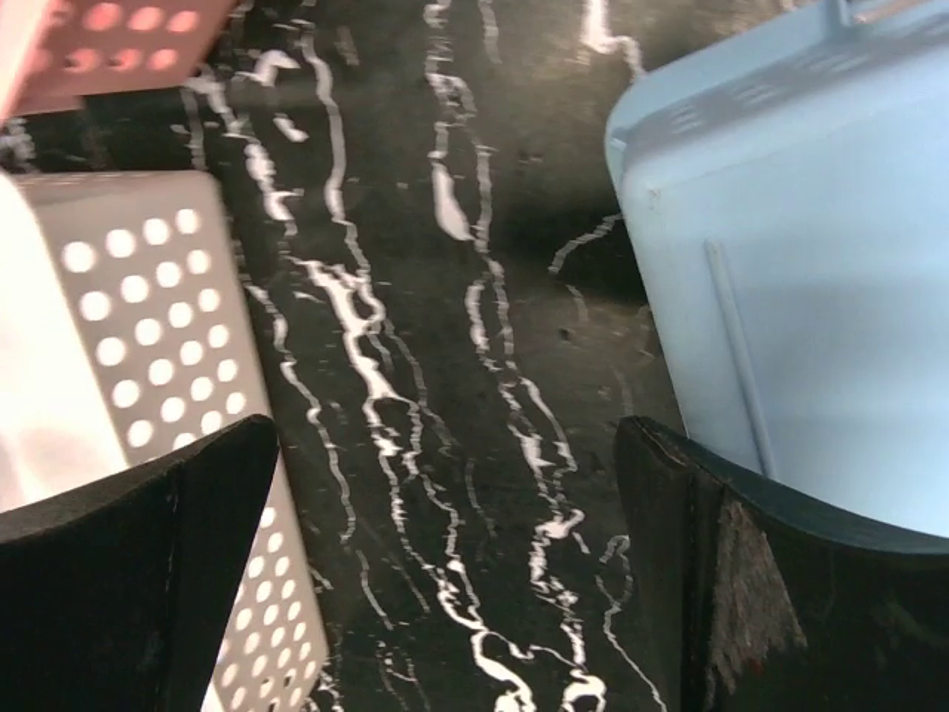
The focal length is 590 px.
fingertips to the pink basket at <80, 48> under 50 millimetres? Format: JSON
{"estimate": false}

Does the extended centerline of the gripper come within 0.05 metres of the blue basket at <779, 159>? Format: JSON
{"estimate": false}

